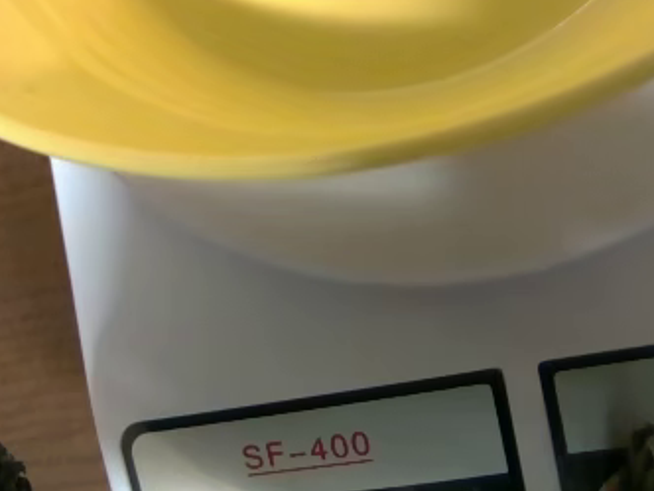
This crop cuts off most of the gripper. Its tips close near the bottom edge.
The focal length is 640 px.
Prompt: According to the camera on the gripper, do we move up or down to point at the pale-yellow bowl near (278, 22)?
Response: Move the hand up.

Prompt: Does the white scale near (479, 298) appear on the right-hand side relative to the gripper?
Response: yes

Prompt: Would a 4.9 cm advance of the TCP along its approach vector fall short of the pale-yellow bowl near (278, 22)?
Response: no

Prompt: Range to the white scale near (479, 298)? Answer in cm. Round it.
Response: 10 cm, roughly.

